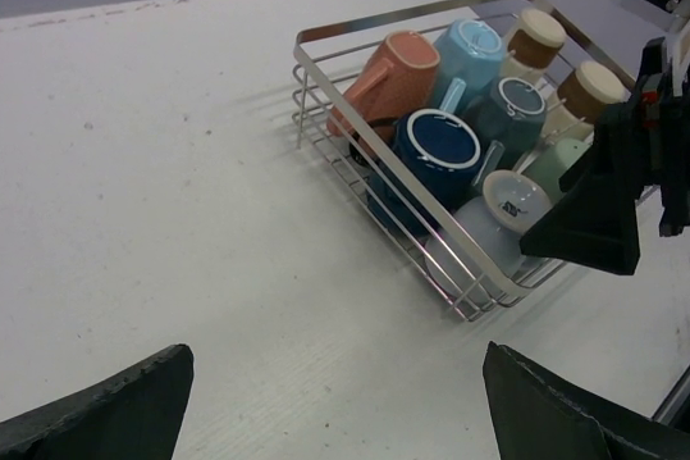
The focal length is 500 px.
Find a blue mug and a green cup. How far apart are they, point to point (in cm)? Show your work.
Blue mug: at (470, 48), depth ≈ 47.1 cm
Green cup: at (554, 160), depth ≈ 44.1 cm
Gap across the image ≈ 13.4 cm
Depth gap = 47.1 - 44.1 = 3.0 cm
Straight-line distance = √(gap across the image² + depth gap²) = √(13.4² + 3.0²) = 13.7 cm
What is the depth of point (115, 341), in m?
0.372
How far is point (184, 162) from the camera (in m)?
0.472
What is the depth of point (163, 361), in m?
0.131
